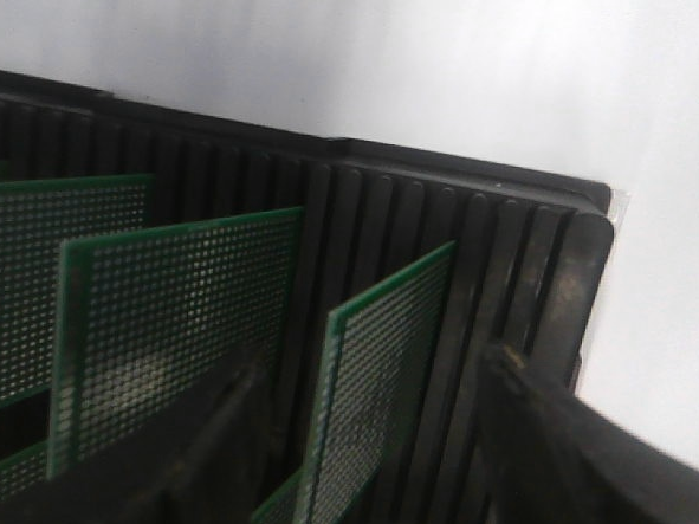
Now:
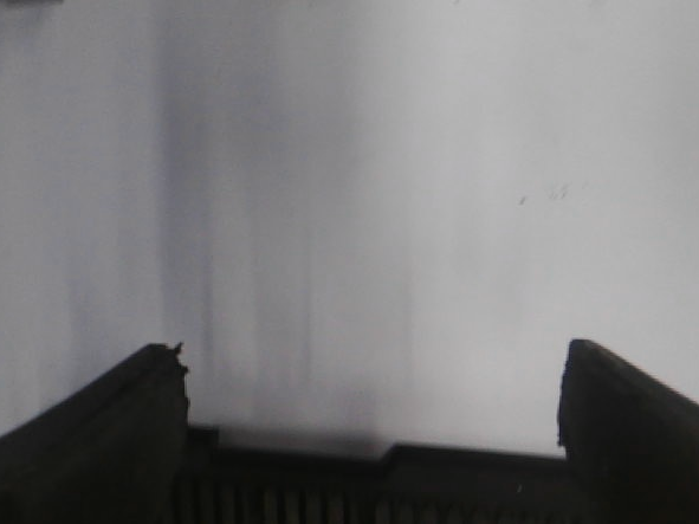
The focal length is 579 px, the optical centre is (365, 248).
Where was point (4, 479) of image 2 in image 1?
on the gripper
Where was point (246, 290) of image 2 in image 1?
out of view
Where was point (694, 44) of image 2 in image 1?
out of view
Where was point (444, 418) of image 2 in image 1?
[413, 109]
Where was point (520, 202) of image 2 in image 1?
out of view
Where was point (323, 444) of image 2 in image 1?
[253, 125]
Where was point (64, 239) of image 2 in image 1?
out of view
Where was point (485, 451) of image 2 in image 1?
[455, 158]
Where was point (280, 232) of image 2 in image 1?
out of view
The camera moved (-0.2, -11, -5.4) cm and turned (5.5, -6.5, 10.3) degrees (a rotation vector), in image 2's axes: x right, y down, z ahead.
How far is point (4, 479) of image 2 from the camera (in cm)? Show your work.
Match in image 1: it moves with the camera, so can't triangulate
Depth ~ 6.3 cm
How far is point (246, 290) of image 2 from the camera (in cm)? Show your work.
Match in image 1: out of view, so can't triangulate
Depth ~ 27.5 cm
